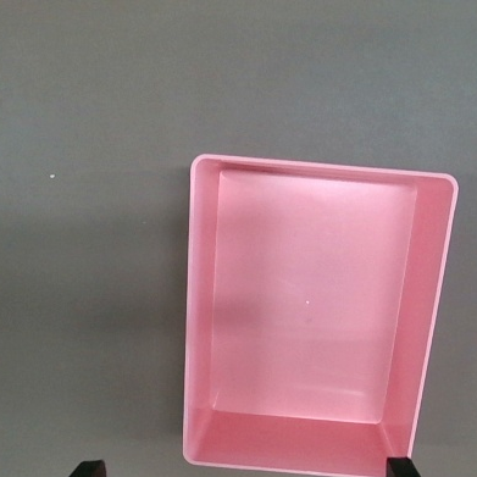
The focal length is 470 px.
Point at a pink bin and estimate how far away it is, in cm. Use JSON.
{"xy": [317, 261], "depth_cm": 54.1}
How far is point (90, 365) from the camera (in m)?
0.59
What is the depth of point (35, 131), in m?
0.51
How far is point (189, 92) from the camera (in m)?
0.50
